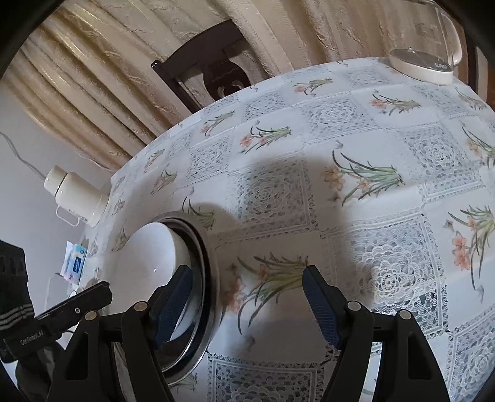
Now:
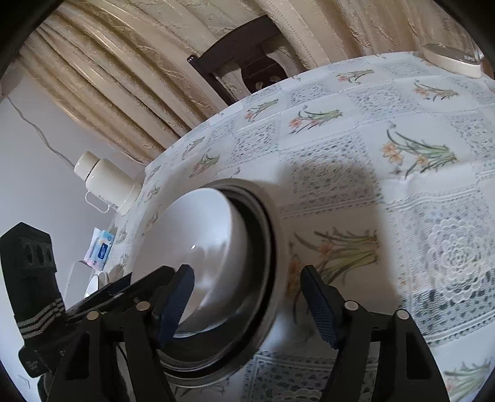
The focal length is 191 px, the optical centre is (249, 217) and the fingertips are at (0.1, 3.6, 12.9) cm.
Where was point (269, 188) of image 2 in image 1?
[218, 212]
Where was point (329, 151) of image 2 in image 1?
[273, 174]
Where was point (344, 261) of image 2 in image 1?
[278, 284]
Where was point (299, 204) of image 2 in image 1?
[242, 230]
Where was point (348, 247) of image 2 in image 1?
[282, 271]
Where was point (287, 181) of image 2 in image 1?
[233, 205]
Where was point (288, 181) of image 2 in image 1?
[234, 205]
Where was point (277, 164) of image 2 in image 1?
[226, 187]
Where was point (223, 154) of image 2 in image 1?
[180, 171]
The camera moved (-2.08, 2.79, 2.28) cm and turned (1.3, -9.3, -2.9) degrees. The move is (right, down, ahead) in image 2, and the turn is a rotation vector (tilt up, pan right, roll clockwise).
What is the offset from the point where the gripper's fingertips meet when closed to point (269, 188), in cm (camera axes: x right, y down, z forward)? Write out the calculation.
In image 1: (218, 212)
Lens distortion: small
With the camera's turn undone = (218, 212) rotated by (-1.3, 9.3, 2.9) degrees = (249, 216)
Disparity in y = 216 - 188 = 28 px
Pixels from centre = 216 - 217 = -1 px
Depth = (focal length · move down - pixels from centre · move ahead) / disparity = (191 · 2.79 - (-1) · 2.28) / 28 = (532.89 - (-2.28)) / 28 = 535.17 / 28 = 19.1 cm
Right of the camera = (x - centre x) · depth / focal length = (269 - 249) · 19.1 / 191 = 2.0 cm
Down from the camera = (y - centre y) · depth / focal length = (188 - 217) · 19.1 / 191 = -2.9 cm
Offset = (right, down, depth) - fingertips = (2.0, -2.9, 19.1) - (0.1, 3.6, 12.9) = (1.9, -6.5, 6.2) cm
Would the fingertips close on that exact spot? no
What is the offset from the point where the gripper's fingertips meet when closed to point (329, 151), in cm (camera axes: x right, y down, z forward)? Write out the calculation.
In image 1: (273, 174)
Lens distortion: too large to triangulate
Depth ≈ 17.5 cm
Right of the camera ≈ 8.3 cm
Down from the camera ≈ -6.8 cm
Offset = (right, down, depth) - fingertips = (8.3, -6.8, 17.5) - (0.1, 3.6, 12.9) = (8.2, -10.4, 4.6) cm
Would the fingertips close on that exact spot? no
